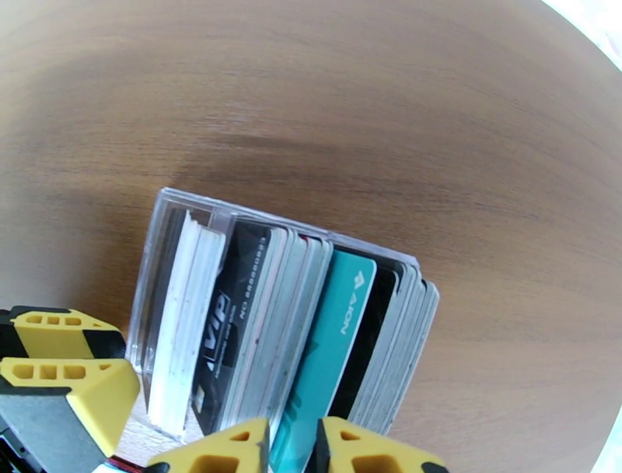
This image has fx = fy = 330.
I wonder if the teal card at (335,343) is further away from the camera than the point at (189,44). Yes or no?
No

The point at (417,422) is how far from the camera, in m?
0.181 m

Which of these two is further from the camera: the point at (141,254), the point at (557,368)?
The point at (557,368)

How far does the camera sit from the point at (388,33), in m?
0.167 m

